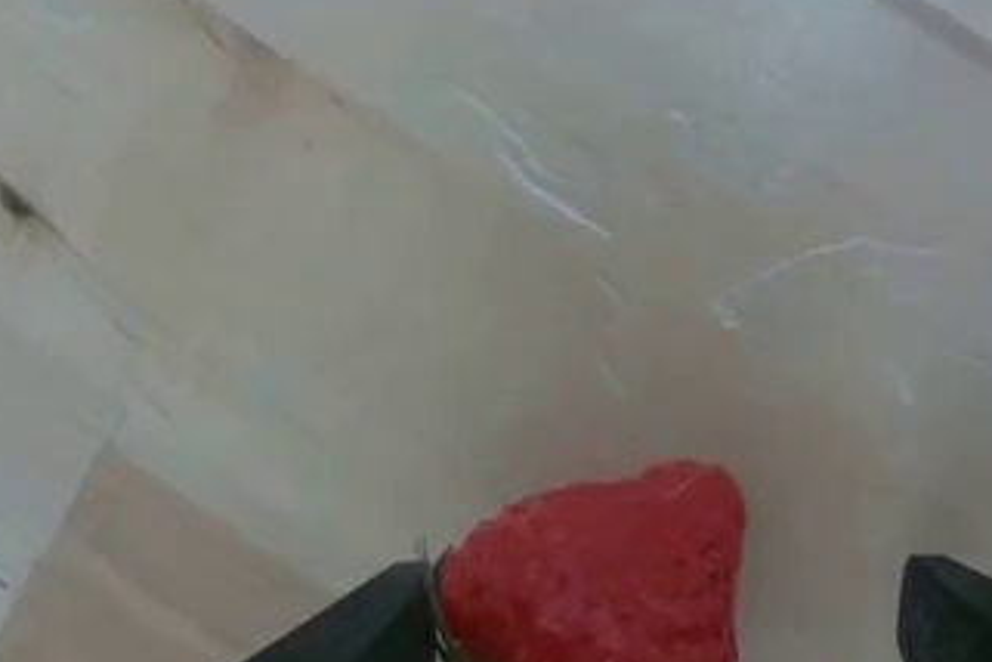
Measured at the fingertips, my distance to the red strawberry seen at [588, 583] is 1.6 cm.
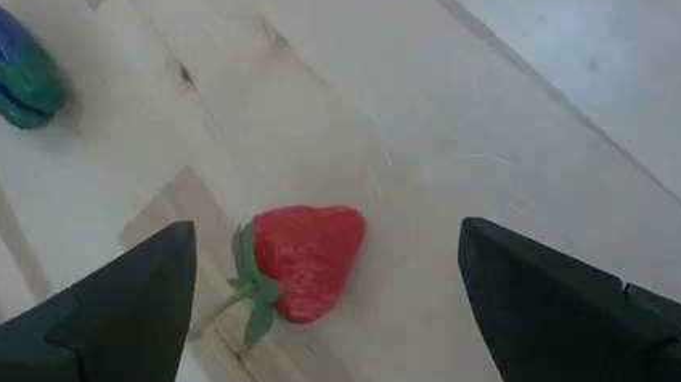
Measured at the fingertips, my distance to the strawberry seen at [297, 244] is 2.4 cm.
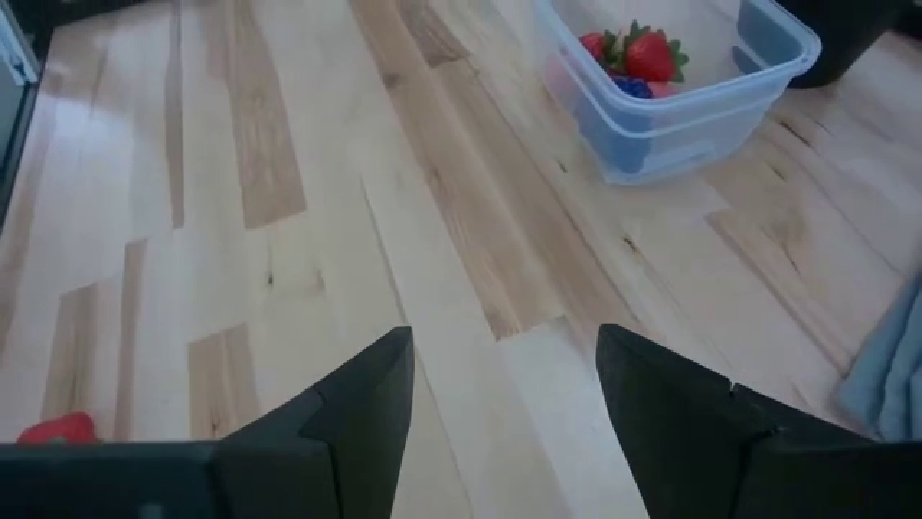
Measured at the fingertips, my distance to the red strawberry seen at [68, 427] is 26.4 cm.
